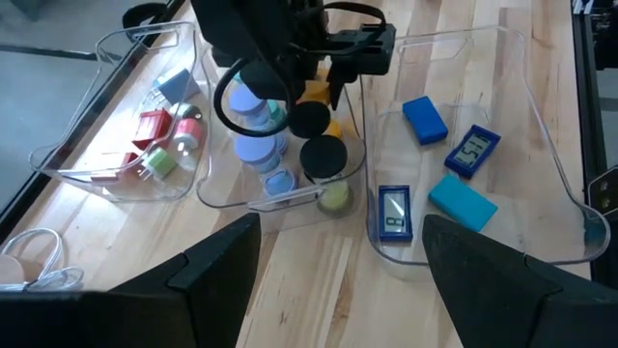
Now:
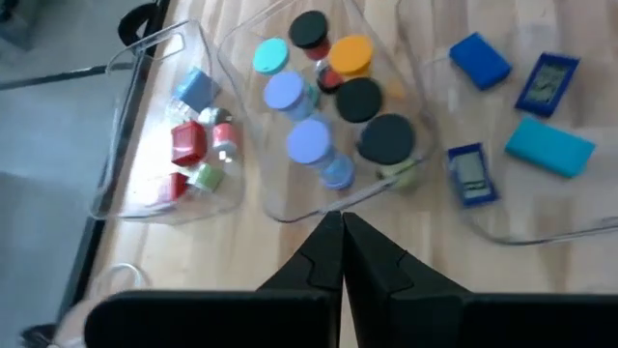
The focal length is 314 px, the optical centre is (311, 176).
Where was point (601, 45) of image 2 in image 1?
[519, 132]
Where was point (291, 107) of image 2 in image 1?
[248, 113]
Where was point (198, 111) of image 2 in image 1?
[172, 103]
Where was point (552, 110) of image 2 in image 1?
[472, 173]
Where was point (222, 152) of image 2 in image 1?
[181, 143]
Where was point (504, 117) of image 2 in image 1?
[434, 171]
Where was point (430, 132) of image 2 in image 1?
[370, 170]
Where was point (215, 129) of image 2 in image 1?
[181, 121]
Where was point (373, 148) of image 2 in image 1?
[307, 159]
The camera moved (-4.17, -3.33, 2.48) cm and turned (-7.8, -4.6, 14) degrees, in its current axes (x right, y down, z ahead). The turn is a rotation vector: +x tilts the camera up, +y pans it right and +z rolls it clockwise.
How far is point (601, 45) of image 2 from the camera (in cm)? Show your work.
Match in image 1: (519, 132)
Lens distortion: small
Corrected for the turn = (519, 132) rotated by (7.8, 4.6, -14) degrees = (543, 25)
Shift in x = 543 - 601 = -58 px
Pixels from centre = 543 - 311 = 232 px
Depth = (focal length * move right - pixels from centre * move ahead) / shift = (314 * (-4.17) - 232 * 2.48) / (-58) = (-1309.38 - 575.36) / (-58) = -1884.74 / (-58) = 32.5 cm
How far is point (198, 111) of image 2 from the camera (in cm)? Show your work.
Match in image 1: (172, 103)
Lens distortion: small
Corrected for the turn = (172, 103) rotated by (7.8, 4.6, -14) degrees = (178, 93)
Shift in x = 178 - 198 = -20 px
Pixels from centre = 178 - 311 = -133 px
Depth = (focal length * move right - pixels from centre * move ahead) / shift = (314 * (-4.17) - (-133) * 2.48) / (-20) = (-1309.38 - (-329.84)) / (-20) = -979.54 / (-20) = 49.0 cm
